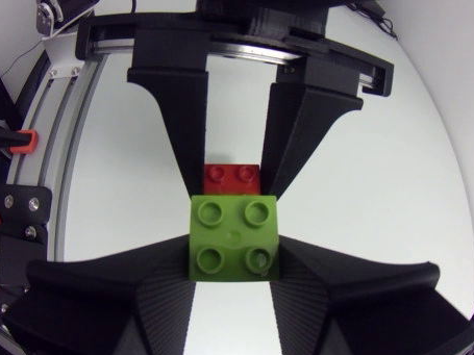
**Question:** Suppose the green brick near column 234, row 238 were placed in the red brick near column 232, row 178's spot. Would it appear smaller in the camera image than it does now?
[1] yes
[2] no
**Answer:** [1]

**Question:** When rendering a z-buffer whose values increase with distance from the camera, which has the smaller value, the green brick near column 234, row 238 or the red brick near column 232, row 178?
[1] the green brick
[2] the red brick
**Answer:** [1]

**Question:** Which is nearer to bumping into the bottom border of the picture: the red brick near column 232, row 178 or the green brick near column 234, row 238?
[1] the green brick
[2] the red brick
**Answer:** [1]

